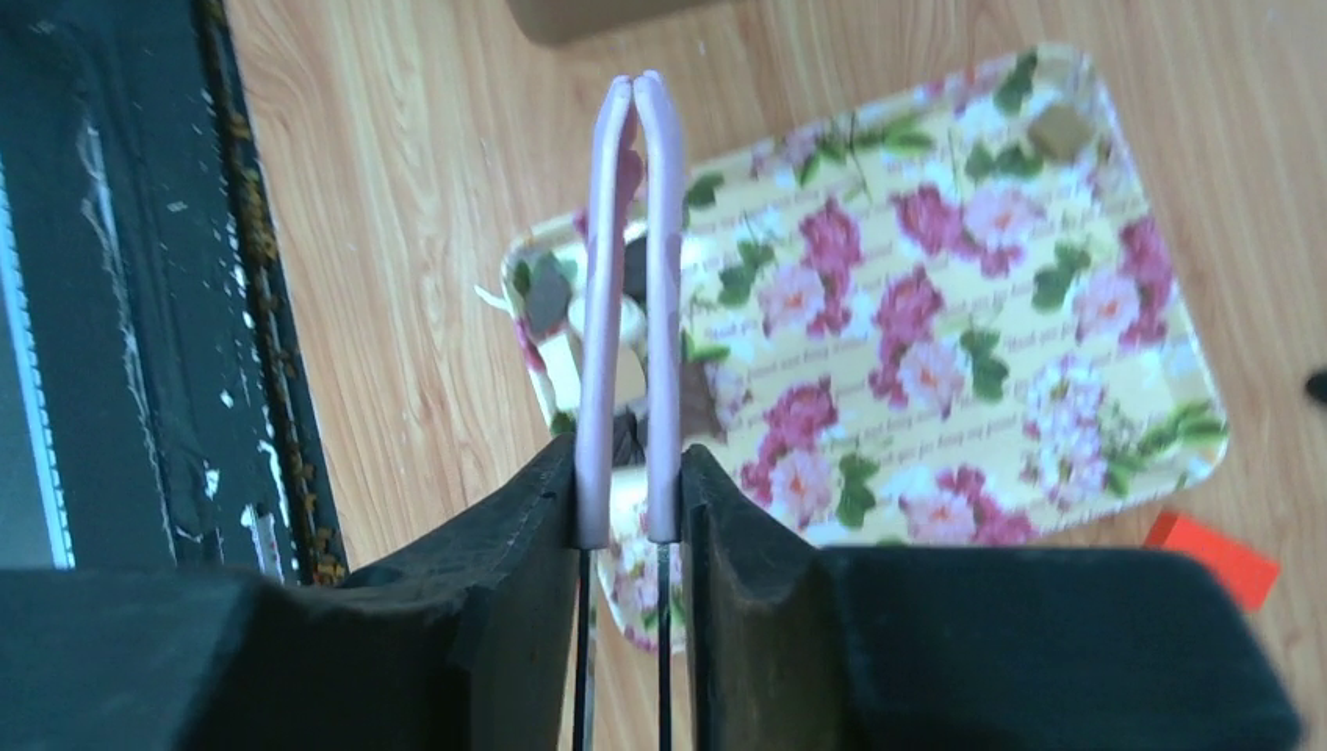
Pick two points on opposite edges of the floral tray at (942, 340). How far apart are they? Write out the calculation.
Actual span ≈ 22.6 cm
Edge pixels: (701, 411), (1164, 247)
Apparent span = √((1164 − 701)² + (411 − 247)²) = 491 px
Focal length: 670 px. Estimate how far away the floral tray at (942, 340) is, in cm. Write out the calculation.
Depth = focal length × actual span / apparent span = 670 × 22.6 / 491 = 30.8 cm
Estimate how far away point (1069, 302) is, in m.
0.319
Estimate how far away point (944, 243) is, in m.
0.322
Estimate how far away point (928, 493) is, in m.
0.322
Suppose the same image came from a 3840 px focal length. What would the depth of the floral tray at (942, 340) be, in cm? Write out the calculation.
Depth = focal length × actual span / apparent span = 3840 × 22.6 / 491 = 176.7 cm
